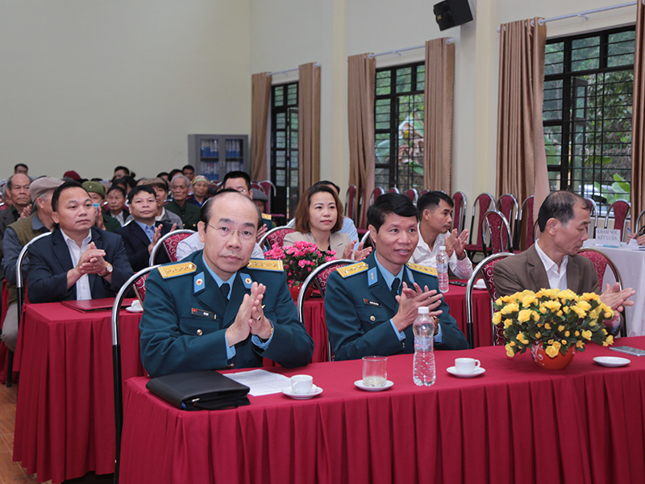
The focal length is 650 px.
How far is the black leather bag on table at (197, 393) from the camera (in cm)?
170.6
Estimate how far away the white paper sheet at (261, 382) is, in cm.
196.8
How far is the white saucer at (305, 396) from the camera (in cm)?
178.7
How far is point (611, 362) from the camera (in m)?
2.174
